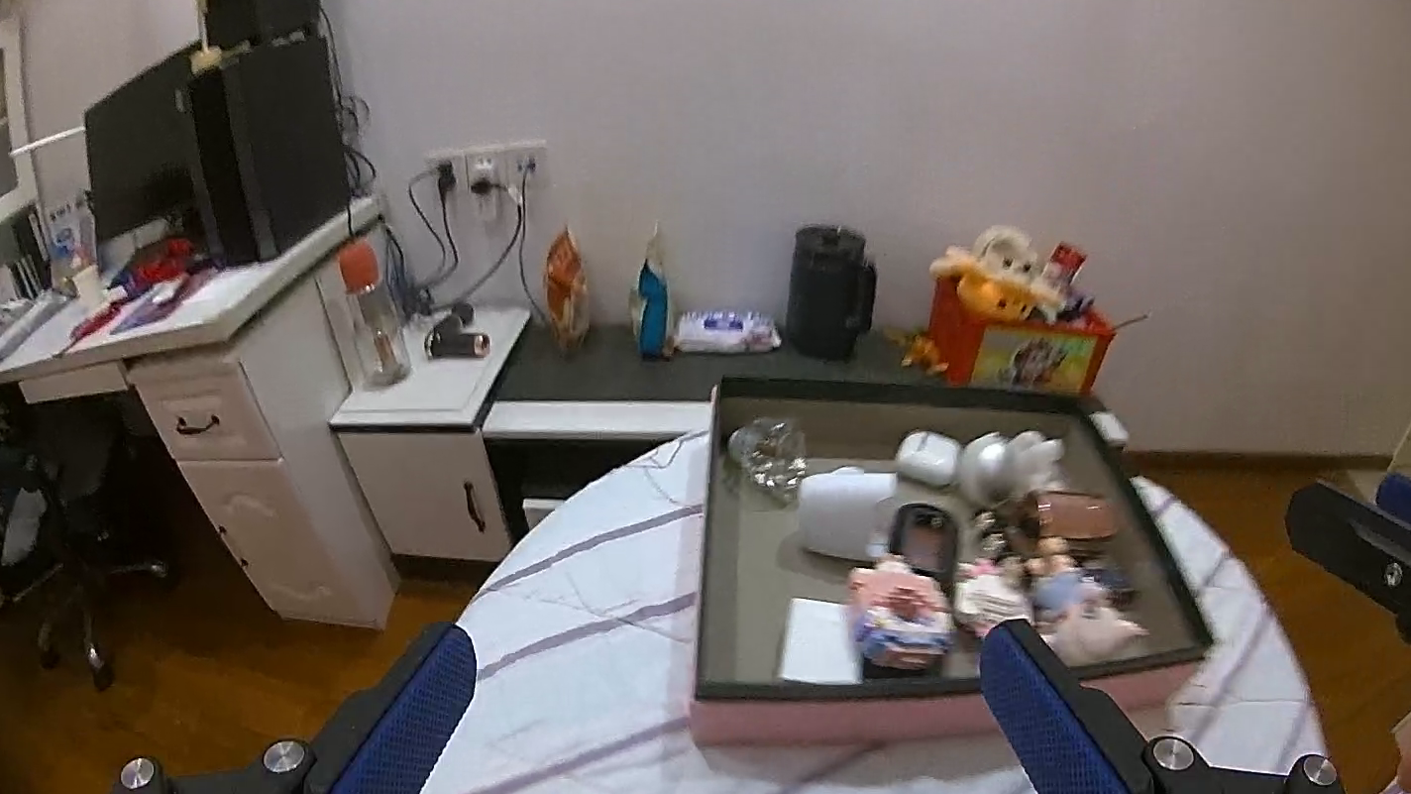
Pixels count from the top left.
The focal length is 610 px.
1. Compared with the black jug, is the pink-sided tray near (835, 715) down or up in the picture?
down
2. Quick one: the black jug narrower than 20 centimetres? (Y/N)
Y
3. To reach the orange toy box near (1019, 338), which vertical direction in the picture must the pink-sided tray near (835, 715) travel?
up
4. To end up at the orange toy box near (1019, 338), does the pink-sided tray near (835, 715) have to move farther from the camera or closer to it?
farther
5. Destination is the black jug. Moving the pink-sided tray near (835, 715) there: closer to the camera or farther from the camera?
farther
